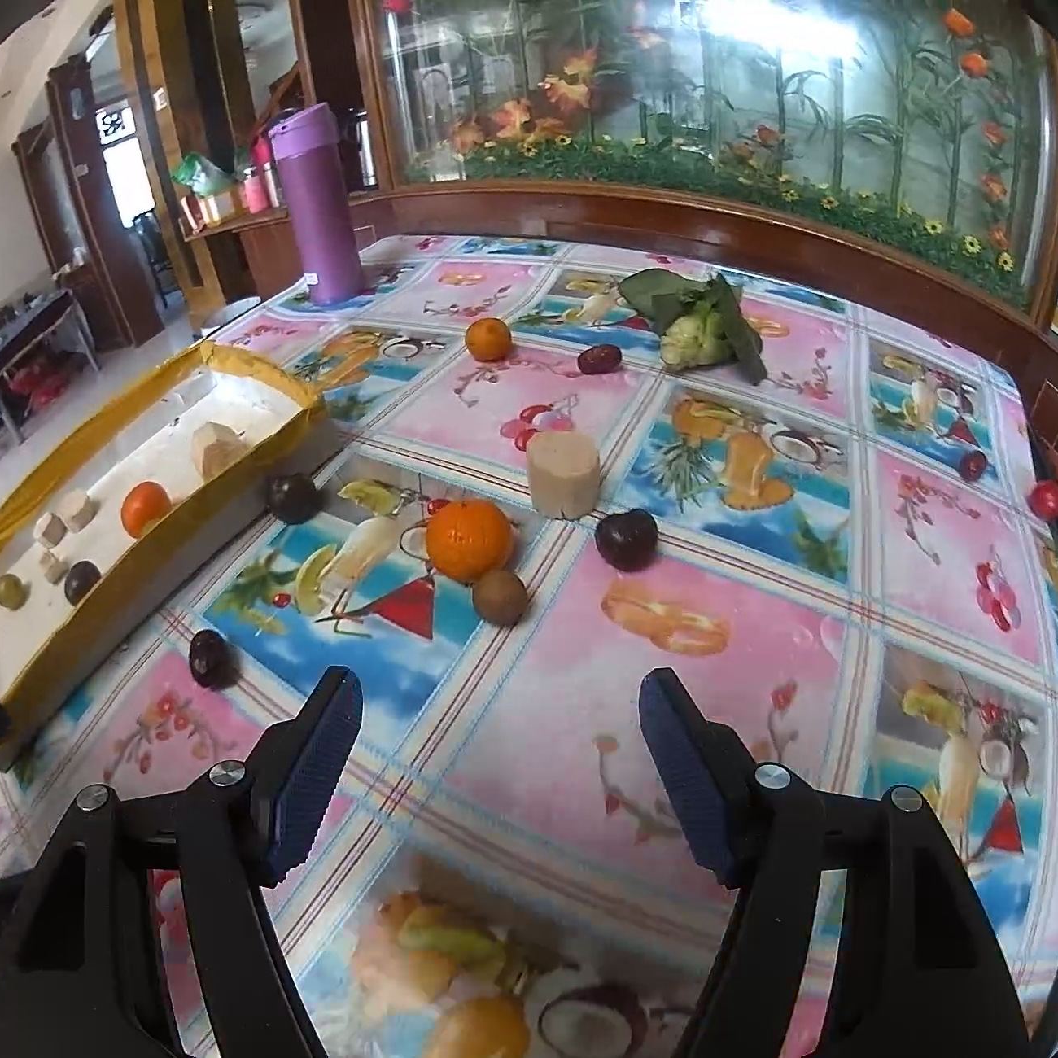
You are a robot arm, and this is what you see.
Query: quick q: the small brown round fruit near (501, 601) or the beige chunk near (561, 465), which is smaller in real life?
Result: the small brown round fruit
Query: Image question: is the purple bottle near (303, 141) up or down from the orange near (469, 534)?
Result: up
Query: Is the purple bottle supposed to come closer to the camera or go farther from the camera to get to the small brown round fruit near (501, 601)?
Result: closer
